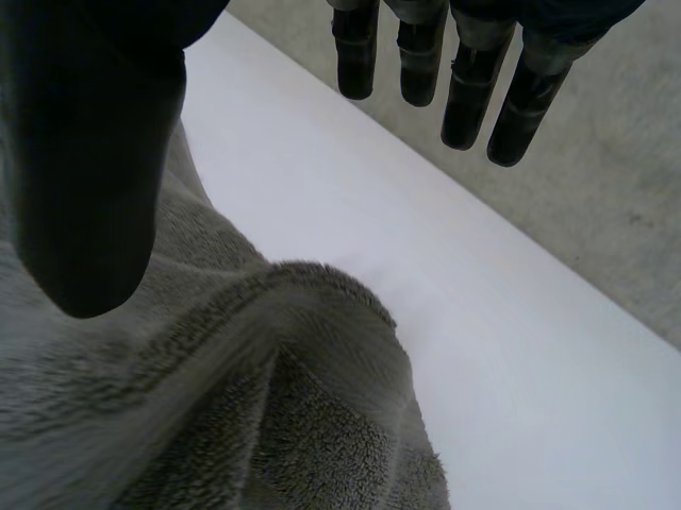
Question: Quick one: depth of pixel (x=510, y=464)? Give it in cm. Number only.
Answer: 33.7

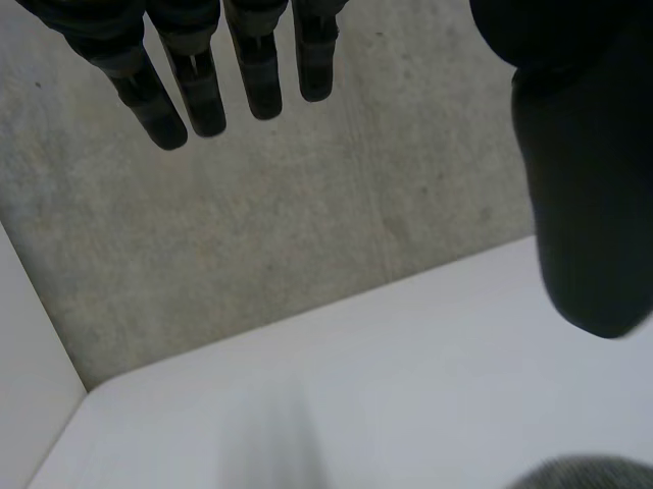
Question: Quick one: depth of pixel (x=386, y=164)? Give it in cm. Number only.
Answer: 69.7

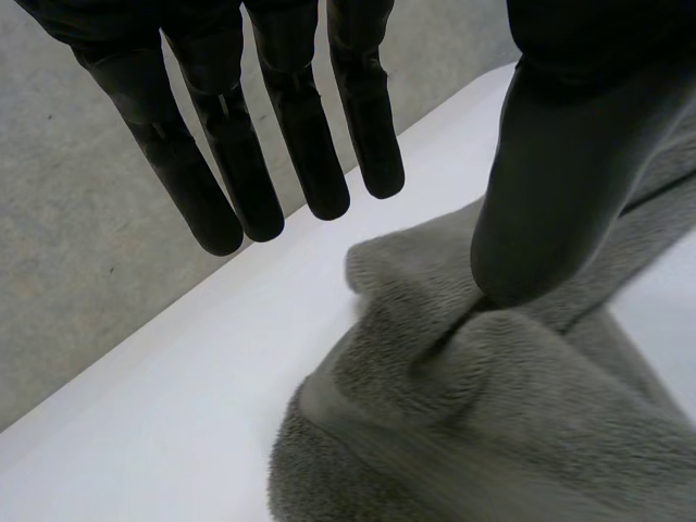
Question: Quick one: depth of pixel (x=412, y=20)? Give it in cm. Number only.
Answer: 84.7

